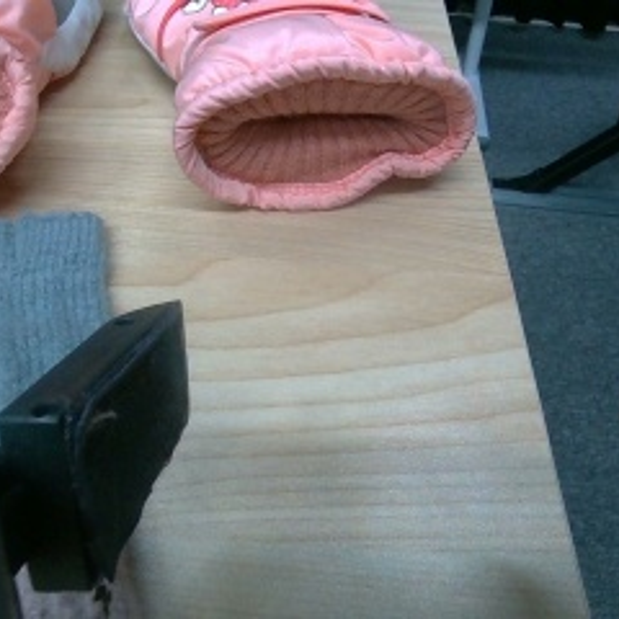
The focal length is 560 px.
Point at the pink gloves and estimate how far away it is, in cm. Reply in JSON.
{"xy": [321, 117], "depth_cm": 18.5}
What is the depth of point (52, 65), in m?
0.225
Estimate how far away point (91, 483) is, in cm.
6.4
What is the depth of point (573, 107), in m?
1.556
